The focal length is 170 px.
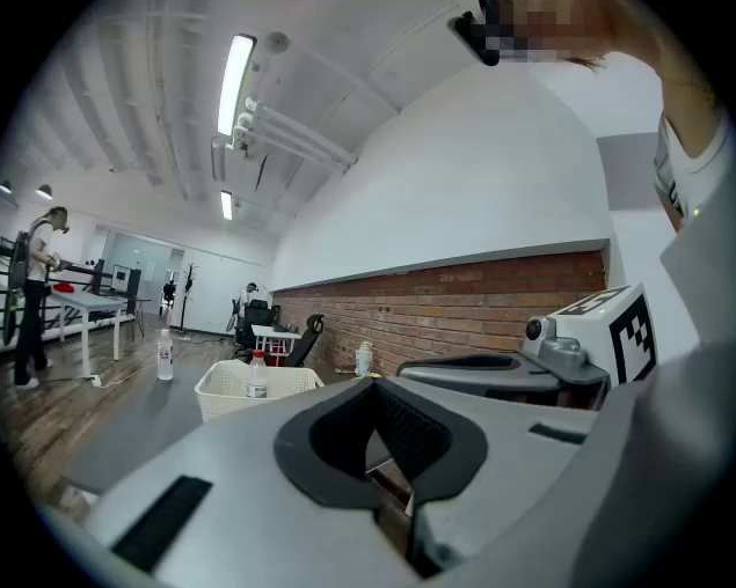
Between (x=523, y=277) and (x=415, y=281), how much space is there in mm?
560

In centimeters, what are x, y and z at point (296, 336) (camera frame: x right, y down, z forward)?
(-96.6, 57.0, 222.3)

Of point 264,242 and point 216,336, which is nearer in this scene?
point 216,336

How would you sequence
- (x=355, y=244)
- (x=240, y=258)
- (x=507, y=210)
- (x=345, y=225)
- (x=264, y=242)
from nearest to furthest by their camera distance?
1. (x=507, y=210)
2. (x=355, y=244)
3. (x=345, y=225)
4. (x=240, y=258)
5. (x=264, y=242)

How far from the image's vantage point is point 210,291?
12.131ft

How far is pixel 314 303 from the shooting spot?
6.896 ft

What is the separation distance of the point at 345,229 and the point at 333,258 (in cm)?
29.2

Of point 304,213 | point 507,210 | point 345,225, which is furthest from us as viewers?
point 304,213

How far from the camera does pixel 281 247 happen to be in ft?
13.885

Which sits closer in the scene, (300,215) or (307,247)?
(307,247)

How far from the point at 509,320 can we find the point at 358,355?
0.838 meters

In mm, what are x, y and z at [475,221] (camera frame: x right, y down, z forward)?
(455, -308, 639)

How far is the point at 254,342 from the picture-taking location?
2.677 m

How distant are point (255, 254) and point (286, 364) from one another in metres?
4.329

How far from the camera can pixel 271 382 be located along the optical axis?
1.874ft

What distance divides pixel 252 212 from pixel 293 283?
2.857 meters

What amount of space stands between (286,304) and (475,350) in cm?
322.9

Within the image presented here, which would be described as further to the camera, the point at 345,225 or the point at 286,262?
the point at 286,262

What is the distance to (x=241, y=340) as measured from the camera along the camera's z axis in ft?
8.428

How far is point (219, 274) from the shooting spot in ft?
12.687

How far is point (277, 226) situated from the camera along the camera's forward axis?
4298mm

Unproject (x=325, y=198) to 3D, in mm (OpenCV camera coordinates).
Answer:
(-604, -1345, 2242)

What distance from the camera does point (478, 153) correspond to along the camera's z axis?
64.2 centimetres
